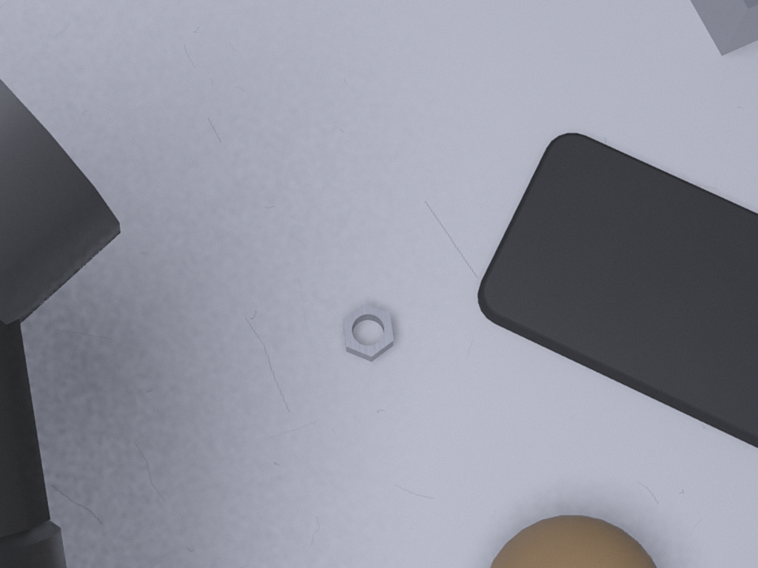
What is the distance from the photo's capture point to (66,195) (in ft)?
1.036

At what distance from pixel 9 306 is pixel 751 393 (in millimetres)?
266

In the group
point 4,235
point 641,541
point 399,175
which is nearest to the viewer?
point 4,235

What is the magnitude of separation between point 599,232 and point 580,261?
0.040 feet

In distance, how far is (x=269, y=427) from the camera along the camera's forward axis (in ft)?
1.630

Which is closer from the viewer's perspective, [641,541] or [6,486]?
[6,486]

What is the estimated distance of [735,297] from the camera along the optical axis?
50.1 centimetres

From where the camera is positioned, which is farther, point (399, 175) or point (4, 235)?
point (399, 175)

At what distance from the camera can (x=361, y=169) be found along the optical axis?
52.1cm

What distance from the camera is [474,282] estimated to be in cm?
51.0

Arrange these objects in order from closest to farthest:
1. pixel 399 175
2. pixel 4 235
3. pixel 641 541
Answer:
pixel 4 235 < pixel 641 541 < pixel 399 175

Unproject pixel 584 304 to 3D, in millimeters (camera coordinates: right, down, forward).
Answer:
(69, 7, 500)

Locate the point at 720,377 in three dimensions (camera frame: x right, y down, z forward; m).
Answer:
(0.113, 0.031, 0.494)

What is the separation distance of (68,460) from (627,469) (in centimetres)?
18.5

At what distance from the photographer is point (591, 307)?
1.640 ft

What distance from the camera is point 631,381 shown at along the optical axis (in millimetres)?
494

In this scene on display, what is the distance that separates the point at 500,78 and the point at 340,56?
5.7 centimetres

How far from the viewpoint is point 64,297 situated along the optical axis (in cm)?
50.8

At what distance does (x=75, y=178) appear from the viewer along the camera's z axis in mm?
315

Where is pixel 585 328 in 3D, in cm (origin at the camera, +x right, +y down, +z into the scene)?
(6.9, 1.5, 49.8)

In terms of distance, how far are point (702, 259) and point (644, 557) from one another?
11.2 cm

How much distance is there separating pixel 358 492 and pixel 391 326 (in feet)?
0.183
